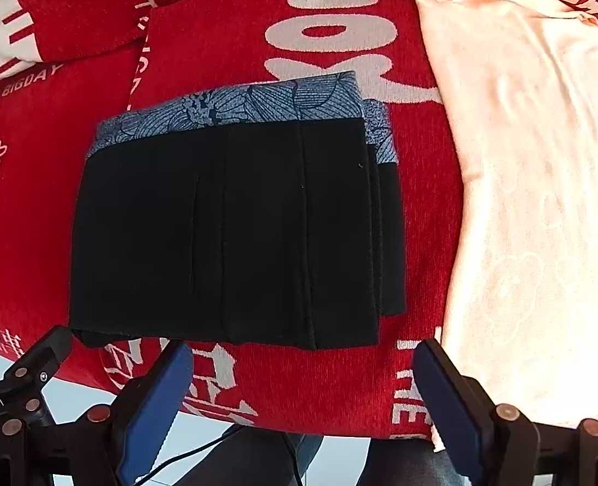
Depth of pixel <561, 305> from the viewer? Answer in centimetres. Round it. Roughly 23 centimetres
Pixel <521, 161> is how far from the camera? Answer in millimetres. Roughly 253 millimetres
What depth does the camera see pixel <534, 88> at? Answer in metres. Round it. Roughly 0.26 metres
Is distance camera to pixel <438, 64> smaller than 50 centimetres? Yes
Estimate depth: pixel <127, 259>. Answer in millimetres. Roughly 250 millimetres
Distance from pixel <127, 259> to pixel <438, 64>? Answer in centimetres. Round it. Roughly 34 centimetres
